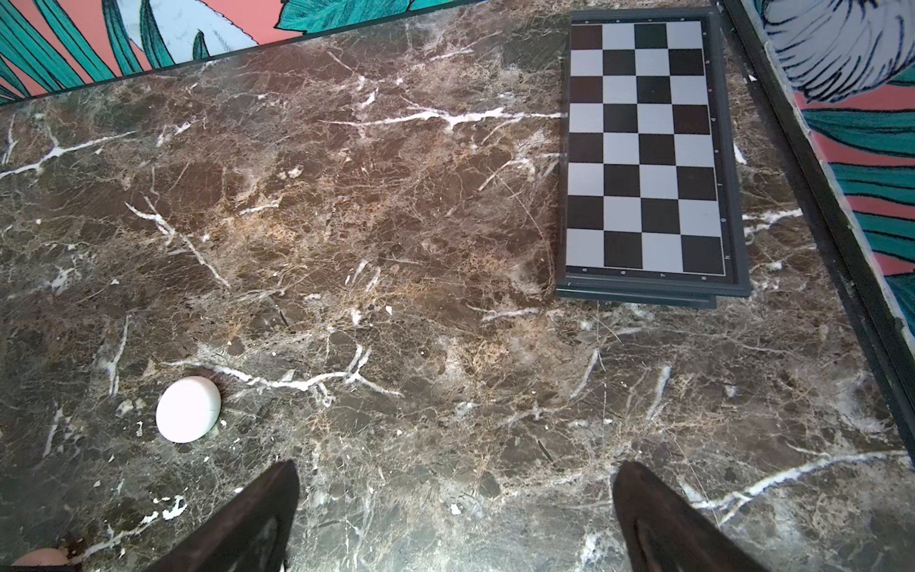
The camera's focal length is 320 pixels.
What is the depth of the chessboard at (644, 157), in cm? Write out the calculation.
True size ≈ 12.7 cm
Opposite edges: (564, 157), (733, 157)
Apparent size = 733 − 564 = 169 px
Depth = focal length × true size / apparent size = 320 × 12.7 / 169 = 24.0 cm
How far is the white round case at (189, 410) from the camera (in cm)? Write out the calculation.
True size ≈ 5.0 cm
Opposite edges: (167, 388), (209, 430)
Apparent size = √((209 − 167)² + (430 − 388)²) = 59 px
Depth = focal length × true size / apparent size = 320 × 5.0 / 59 = 27.1 cm
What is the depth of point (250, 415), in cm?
27.6
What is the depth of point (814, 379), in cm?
23.8
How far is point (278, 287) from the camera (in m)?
0.304
